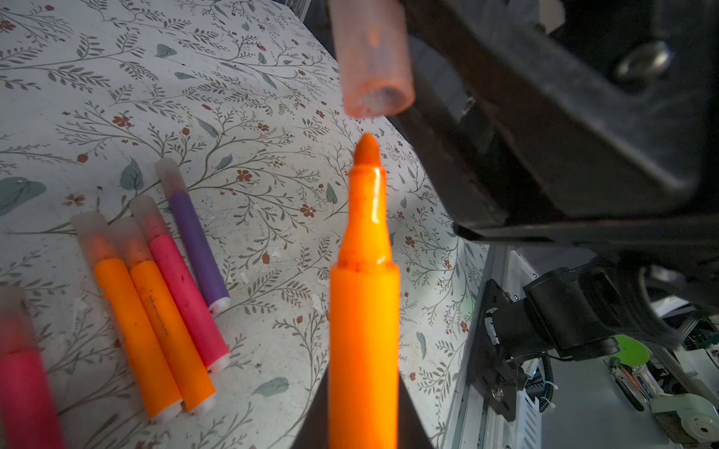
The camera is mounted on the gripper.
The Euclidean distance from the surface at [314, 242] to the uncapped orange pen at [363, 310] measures twenty-three centimetres.
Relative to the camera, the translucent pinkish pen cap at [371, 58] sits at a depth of five centimetres.
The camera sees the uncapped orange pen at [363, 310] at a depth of five centimetres.
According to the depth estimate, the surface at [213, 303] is eighteen centimetres from the camera.
